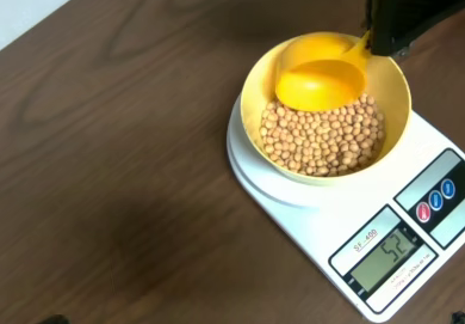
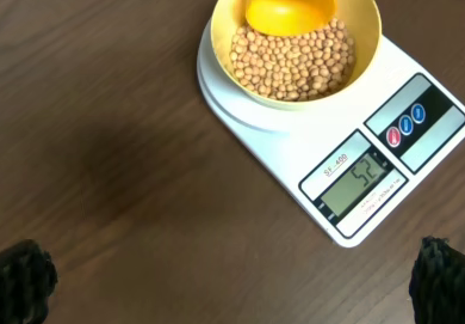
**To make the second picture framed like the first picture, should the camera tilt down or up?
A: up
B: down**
A: up

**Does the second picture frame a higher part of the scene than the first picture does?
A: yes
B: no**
B: no

